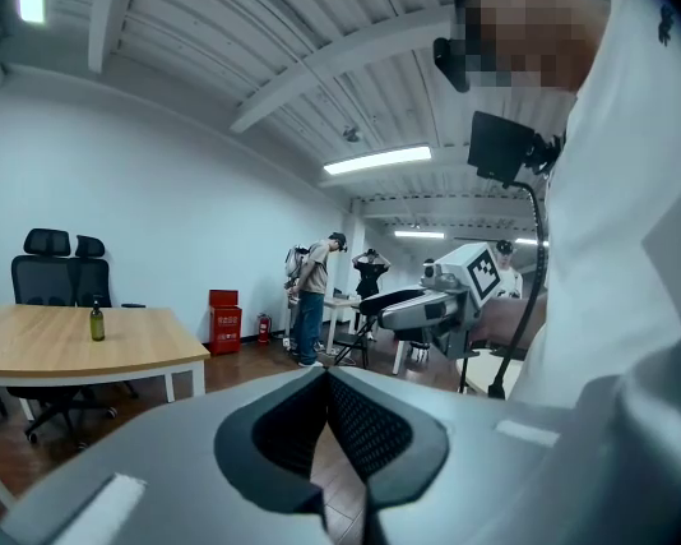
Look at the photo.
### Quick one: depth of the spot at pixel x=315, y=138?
196.8 cm

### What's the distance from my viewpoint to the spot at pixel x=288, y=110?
151.7 cm

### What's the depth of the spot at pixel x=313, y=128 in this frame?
179.1 cm

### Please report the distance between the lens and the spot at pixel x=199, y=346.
56.3 cm

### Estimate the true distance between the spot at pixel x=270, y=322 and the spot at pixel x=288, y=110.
242.0 cm

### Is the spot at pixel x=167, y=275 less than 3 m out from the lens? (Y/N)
Y

